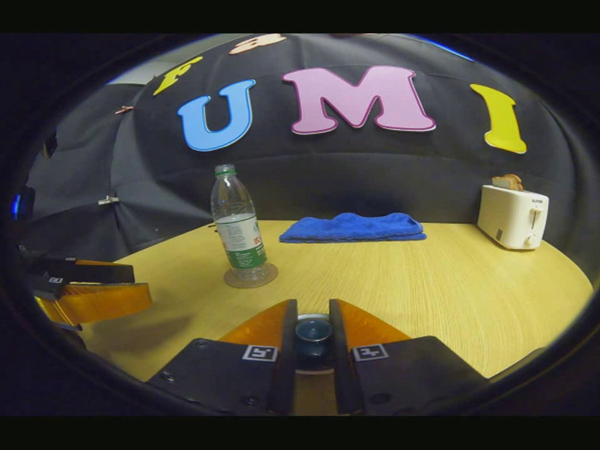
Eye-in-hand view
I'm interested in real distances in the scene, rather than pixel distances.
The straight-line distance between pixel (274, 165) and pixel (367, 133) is 11.0 inches.
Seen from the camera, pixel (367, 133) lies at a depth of 17.1 inches.
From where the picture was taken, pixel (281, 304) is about 5.2 inches away.
